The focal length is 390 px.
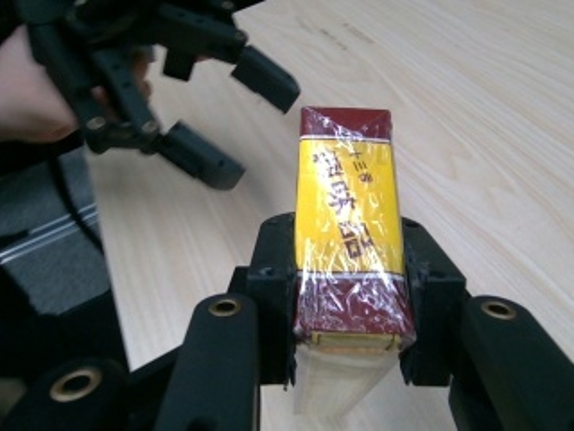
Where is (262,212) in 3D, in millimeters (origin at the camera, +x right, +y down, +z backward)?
(-17, -2, -274)

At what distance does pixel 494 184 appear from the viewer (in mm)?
254

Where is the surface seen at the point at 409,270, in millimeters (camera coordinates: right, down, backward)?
(25, 11, -80)

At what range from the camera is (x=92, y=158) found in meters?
0.34

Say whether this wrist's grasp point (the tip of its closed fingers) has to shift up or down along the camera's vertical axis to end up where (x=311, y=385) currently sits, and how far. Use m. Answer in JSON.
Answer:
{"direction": "down", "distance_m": 0.037}

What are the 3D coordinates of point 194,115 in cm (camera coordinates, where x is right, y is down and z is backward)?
(-8.4, -9.1, -35.8)

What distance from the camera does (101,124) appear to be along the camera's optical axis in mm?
173

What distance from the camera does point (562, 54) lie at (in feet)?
1.05

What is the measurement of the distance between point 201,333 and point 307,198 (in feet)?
0.13

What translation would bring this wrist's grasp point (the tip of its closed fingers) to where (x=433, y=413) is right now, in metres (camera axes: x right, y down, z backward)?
(0.057, 0.088, -0.070)

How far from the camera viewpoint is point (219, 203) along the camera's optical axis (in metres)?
0.29

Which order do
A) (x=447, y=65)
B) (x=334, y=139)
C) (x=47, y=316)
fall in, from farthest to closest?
(x=47, y=316), (x=447, y=65), (x=334, y=139)

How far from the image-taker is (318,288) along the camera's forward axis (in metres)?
0.08

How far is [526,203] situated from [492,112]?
0.296 feet

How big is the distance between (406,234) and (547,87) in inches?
11.62

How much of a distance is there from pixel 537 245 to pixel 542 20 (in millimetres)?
256

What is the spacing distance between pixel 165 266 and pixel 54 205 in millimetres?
1199

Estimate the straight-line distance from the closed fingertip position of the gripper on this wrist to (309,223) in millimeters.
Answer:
28

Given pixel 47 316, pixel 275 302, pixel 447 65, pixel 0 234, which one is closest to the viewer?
pixel 275 302

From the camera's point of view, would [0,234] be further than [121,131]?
Yes

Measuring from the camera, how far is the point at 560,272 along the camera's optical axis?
0.21 meters

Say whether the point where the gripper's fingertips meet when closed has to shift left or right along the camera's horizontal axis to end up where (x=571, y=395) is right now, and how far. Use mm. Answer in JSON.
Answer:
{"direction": "right", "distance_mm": 24}

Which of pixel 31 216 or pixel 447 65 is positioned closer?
pixel 447 65

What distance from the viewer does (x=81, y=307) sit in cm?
37.7

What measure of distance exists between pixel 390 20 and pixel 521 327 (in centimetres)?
41.2

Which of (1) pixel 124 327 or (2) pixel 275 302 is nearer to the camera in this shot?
(2) pixel 275 302

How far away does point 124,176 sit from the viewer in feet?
1.06
